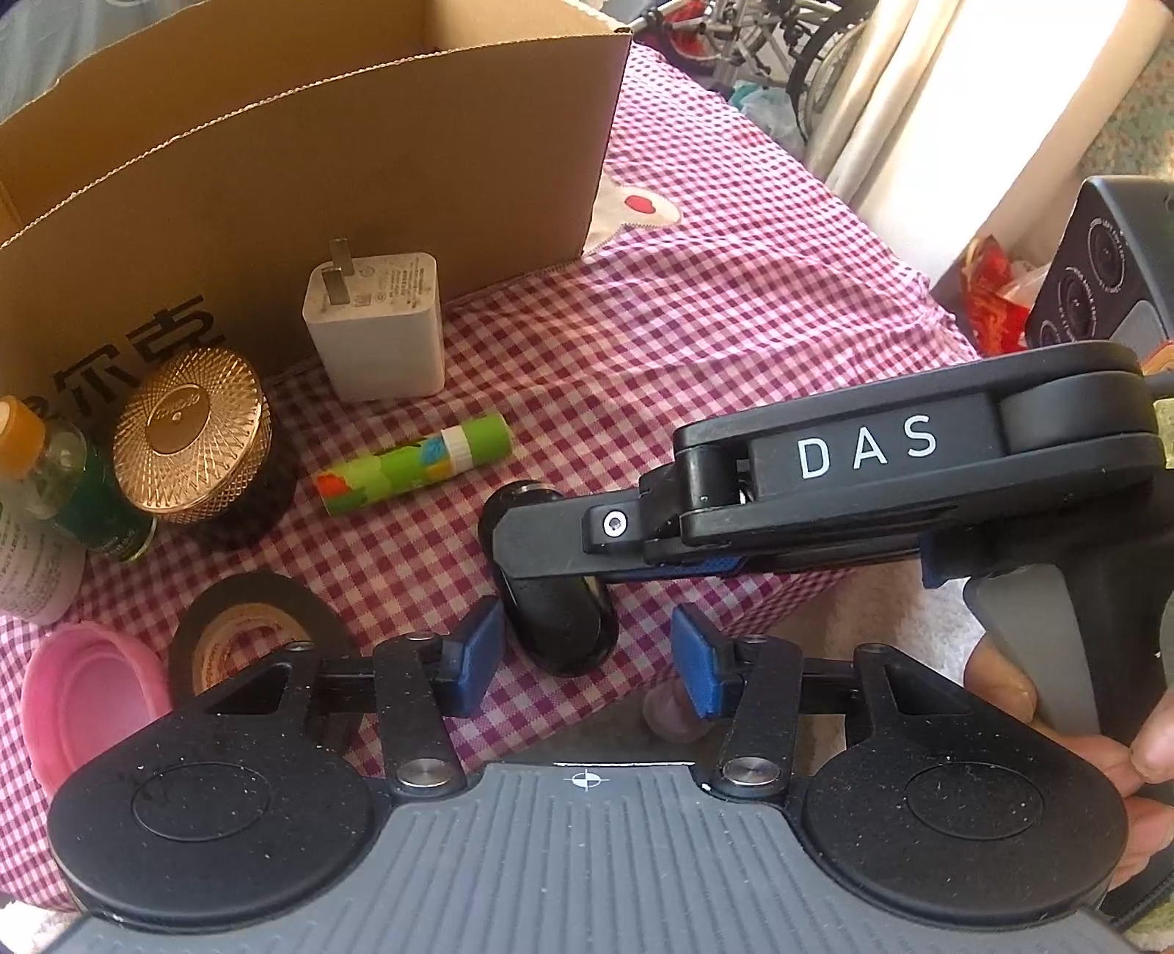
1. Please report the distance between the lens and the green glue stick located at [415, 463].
0.163 m
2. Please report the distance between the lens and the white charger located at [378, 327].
0.150 m
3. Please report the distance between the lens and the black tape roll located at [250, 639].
0.139 m
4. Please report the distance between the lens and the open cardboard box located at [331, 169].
0.124 m
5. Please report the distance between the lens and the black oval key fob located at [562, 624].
0.147 m
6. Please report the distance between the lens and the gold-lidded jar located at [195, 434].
0.125 m
